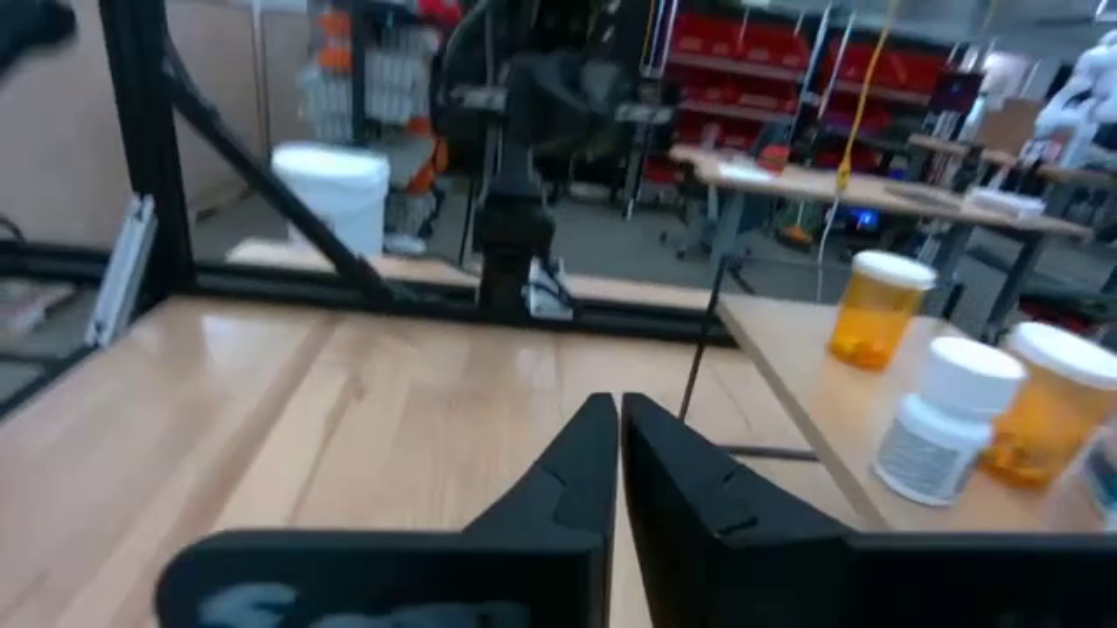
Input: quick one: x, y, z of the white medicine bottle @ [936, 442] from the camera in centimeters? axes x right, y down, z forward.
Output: [15.6, 5.2, 23.5]
